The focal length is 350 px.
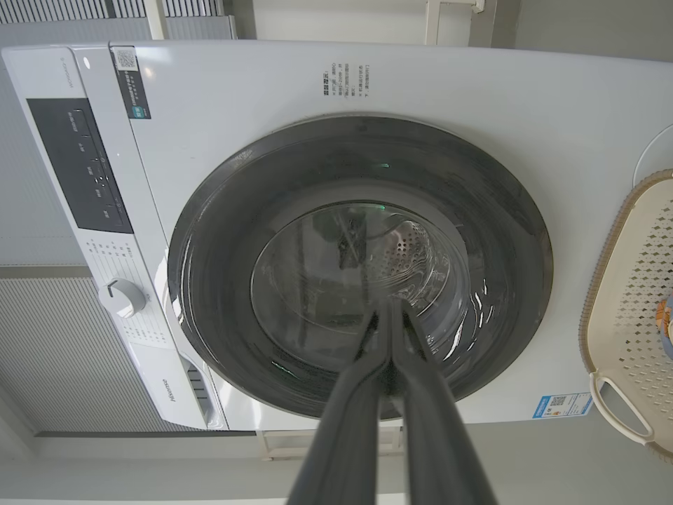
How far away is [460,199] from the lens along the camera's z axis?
1.139 feet

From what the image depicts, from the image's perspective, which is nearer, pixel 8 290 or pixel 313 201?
pixel 313 201

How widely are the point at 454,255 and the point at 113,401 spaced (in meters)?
2.317

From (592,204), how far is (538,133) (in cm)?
12.1

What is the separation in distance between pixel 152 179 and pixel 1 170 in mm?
1446

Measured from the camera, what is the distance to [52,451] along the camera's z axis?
2239mm

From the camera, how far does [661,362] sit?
1.293 feet

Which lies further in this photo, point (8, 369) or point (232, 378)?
point (8, 369)

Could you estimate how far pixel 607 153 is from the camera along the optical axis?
0.350 meters

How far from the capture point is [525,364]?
0.515 metres

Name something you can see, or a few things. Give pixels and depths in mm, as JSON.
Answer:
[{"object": "door", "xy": [212, 280], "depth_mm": 426}, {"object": "basket", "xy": [622, 280], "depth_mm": 411}]

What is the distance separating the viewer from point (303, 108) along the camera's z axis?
0.347 metres

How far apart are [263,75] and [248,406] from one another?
0.501 meters

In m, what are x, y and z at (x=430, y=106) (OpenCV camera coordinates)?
(0.093, -0.146, 0.338)

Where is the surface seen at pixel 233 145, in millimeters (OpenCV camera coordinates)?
(-105, -111, 372)

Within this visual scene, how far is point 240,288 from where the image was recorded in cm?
45.1

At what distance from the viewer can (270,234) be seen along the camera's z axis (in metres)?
0.415

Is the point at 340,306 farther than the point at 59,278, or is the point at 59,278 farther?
the point at 59,278
